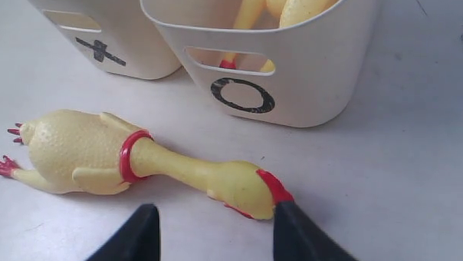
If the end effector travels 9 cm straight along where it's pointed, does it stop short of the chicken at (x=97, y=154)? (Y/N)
Y
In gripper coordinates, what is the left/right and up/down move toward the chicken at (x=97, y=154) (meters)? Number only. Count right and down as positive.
[-0.11, 0.08]
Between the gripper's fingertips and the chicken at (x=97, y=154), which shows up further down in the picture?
the gripper's fingertips
